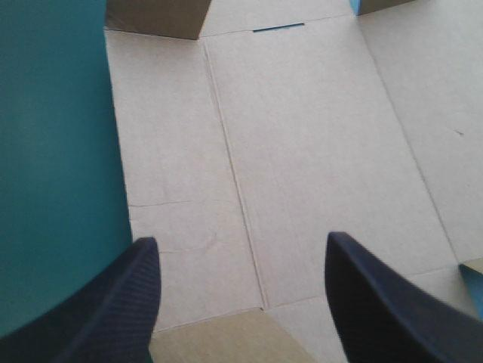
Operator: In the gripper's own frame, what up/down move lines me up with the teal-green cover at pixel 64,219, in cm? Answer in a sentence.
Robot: Go 8.9cm down.
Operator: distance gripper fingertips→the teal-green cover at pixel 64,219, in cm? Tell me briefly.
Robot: About 25.5cm.
